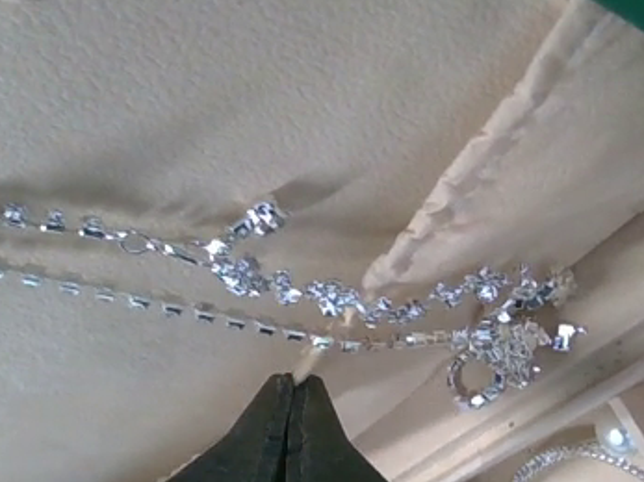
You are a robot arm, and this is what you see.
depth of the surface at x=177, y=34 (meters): 0.09
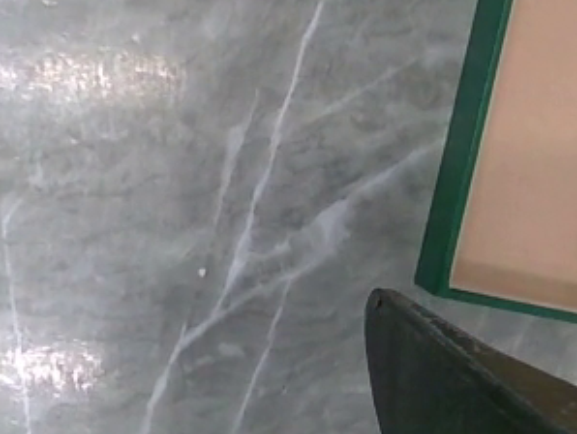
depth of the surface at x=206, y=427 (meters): 0.27
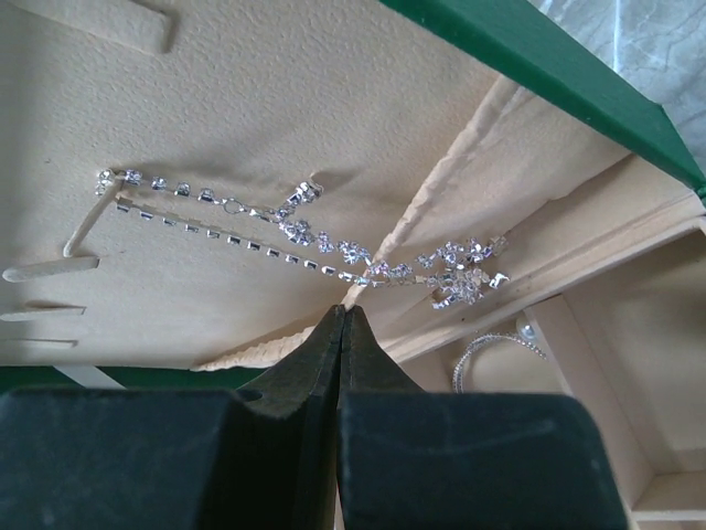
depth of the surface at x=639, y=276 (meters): 0.17
